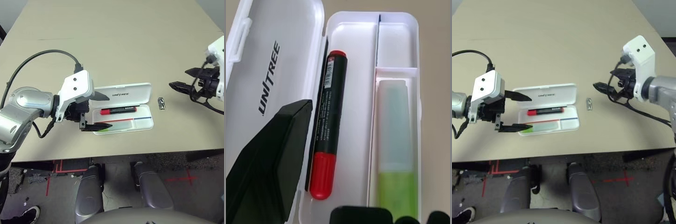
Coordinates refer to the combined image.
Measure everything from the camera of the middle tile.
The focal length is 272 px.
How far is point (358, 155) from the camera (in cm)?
21.7
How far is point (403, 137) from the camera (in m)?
0.22
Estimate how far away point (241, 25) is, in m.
0.15
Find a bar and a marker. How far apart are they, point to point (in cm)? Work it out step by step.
Bar: at (395, 144), depth ~ 21.7 cm
Marker: at (327, 124), depth ~ 21.7 cm
Gap in the image plane ~ 5.6 cm
Depth gap = 21.7 - 21.7 = 0.0 cm
Total distance = sqrt(gap in the image plane**2 + depth gap**2) = sqrt(5.6**2 + 0.0**2) = 5.6 cm
